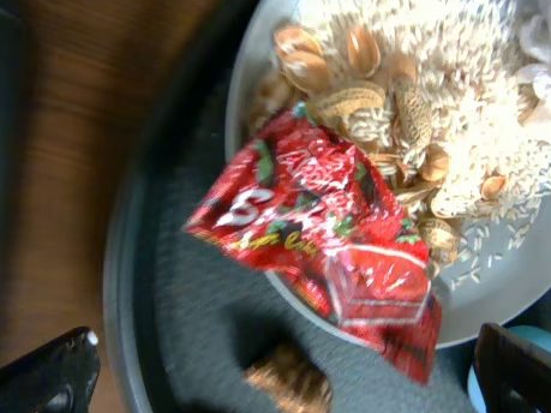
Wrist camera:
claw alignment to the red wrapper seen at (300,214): 0.005 metres right; 0.011 metres up
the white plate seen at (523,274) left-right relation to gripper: Right
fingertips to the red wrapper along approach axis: 0.050 metres
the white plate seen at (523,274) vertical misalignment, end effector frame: 0.044 metres down
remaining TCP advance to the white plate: 0.090 metres
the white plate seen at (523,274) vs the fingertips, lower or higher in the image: Higher
